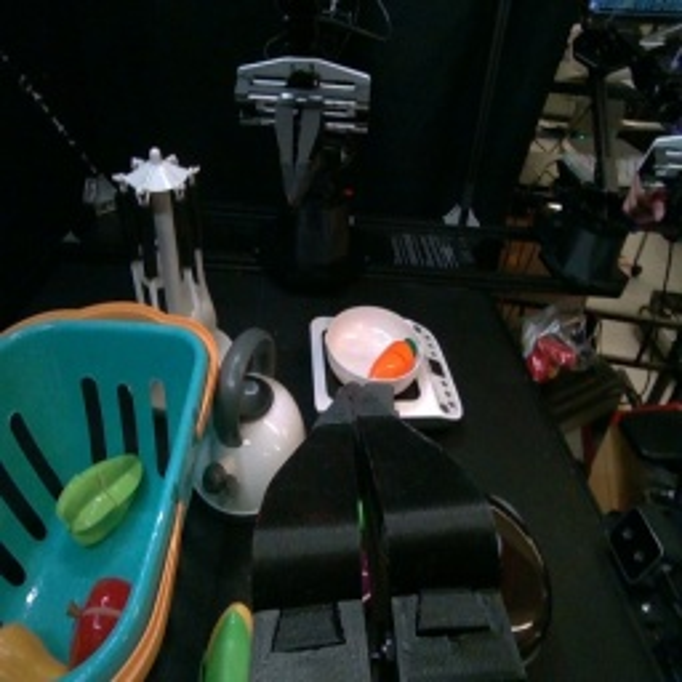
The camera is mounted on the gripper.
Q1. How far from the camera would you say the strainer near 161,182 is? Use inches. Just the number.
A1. 16.3

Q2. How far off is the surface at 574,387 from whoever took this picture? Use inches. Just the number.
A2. 36.3

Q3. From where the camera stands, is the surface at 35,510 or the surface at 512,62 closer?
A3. surface at 35,510

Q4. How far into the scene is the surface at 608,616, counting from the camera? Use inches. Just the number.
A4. 14.8

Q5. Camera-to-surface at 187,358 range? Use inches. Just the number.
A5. 14.0

